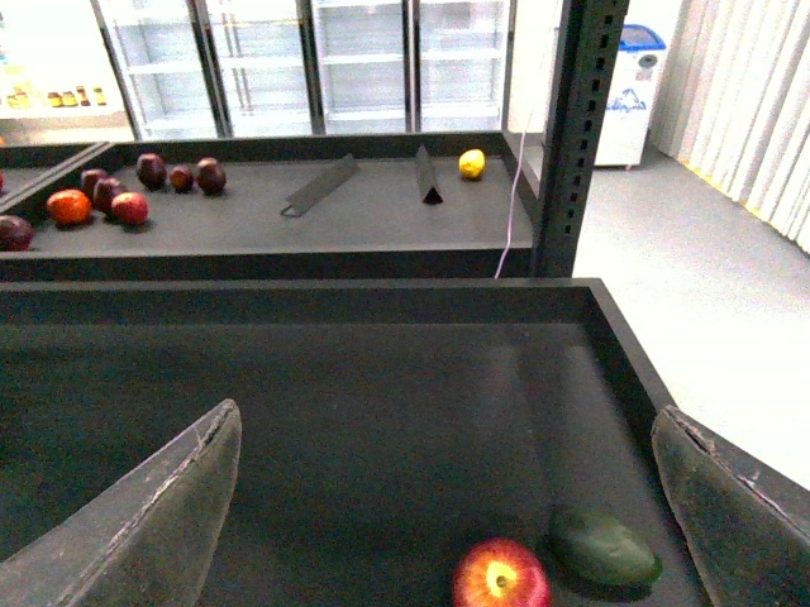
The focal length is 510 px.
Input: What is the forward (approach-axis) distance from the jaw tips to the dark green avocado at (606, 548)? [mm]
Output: 204 mm
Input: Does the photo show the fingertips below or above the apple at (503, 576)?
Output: Above
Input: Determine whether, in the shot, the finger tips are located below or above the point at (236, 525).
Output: Above
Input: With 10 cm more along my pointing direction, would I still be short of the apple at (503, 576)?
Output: Yes
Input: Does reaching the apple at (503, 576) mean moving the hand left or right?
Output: Right
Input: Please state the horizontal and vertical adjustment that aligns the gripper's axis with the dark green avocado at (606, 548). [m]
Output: 0.171 m to the right, 0.338 m down
